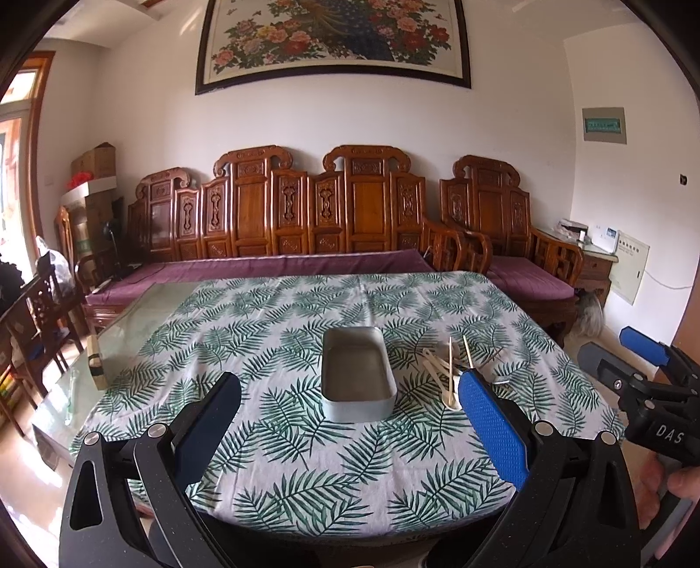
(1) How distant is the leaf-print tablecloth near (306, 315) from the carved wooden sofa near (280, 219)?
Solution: It comes to 1.00 metres.
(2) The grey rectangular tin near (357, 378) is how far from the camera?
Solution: Estimated at 0.51 metres.
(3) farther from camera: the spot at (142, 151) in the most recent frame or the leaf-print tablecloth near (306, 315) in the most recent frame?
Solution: The spot at (142, 151) in the most recent frame is deeper.
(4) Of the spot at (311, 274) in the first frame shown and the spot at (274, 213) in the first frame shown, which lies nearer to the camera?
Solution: It looks like the spot at (311, 274) in the first frame shown is nearer.
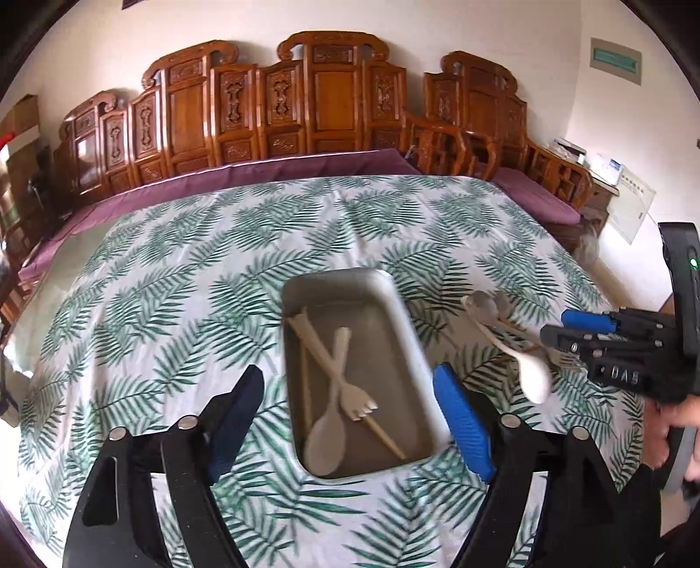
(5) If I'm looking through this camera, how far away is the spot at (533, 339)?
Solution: The depth is 0.31 metres.
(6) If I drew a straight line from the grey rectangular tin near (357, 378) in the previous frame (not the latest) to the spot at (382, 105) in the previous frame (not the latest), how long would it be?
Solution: ~1.58 metres
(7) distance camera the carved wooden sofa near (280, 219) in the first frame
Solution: Maybe 1.53 metres.
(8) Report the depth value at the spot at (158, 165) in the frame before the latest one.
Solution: Maybe 1.39 metres.
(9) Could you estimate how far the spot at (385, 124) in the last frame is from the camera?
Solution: 1.10 metres, roughly.
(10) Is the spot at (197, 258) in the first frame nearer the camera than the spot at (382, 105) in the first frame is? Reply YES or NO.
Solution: NO.
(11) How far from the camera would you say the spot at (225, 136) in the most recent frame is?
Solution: Looks like 0.99 metres.
